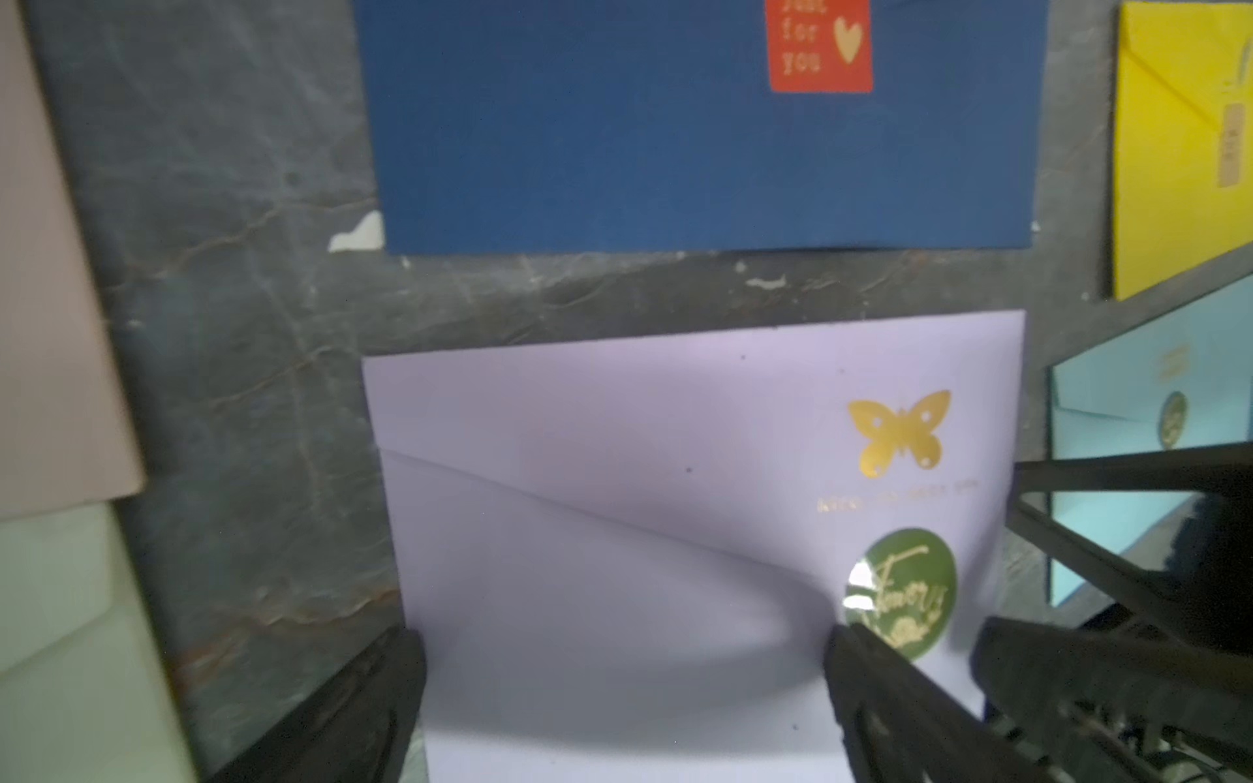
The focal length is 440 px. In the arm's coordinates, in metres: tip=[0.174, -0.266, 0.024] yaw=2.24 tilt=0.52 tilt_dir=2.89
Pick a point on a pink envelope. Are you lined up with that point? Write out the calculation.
Pink envelope: at (646, 496)
Where the gripper would land: (598, 602)
Offset right in the picture ≈ 0.014 m
Offset up in the picture ≈ 0.024 m
Picture right, in the arm's axes = (cos(yaw), sin(yaw)) = (cos(2.24), sin(2.24)) = (-0.620, 0.784)
Picture up, in the arm's axes = (-sin(yaw), cos(yaw)) = (-0.784, -0.620)
Move = offset right * picture right + offset up * picture up = 0.014 * (-0.620, 0.784) + 0.024 * (-0.784, -0.620) = (-0.027, -0.004) m
New position = tip + move = (0.174, -0.266) + (-0.027, -0.004) = (0.147, -0.270) m
Distance to move = sqrt((-0.027)^2 + (-0.004)^2) = 0.027 m
Lined up (within 0.02 m)? 0.027 >= 0.02, so no
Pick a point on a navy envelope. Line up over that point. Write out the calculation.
Navy envelope: at (572, 126)
Where the gripper would land: (598, 602)
Offset right in the picture ≈ -0.003 m
Offset up in the picture ≈ 0.103 m
Picture right, in the arm's axes = (cos(yaw), sin(yaw)) = (cos(2.24), sin(2.24)) = (-0.620, 0.784)
Picture up, in the arm's axes = (-sin(yaw), cos(yaw)) = (-0.784, -0.620)
Move = offset right * picture right + offset up * picture up = -0.003 * (-0.620, 0.784) + 0.103 * (-0.784, -0.620) = (-0.079, -0.066) m
New position = tip + move = (0.174, -0.266) + (-0.079, -0.066) = (0.095, -0.332) m
Distance to move = sqrt((-0.079)^2 + (-0.066)^2) = 0.103 m
Lined up already (within 0.02 m)? 0.103 >= 0.02, so no
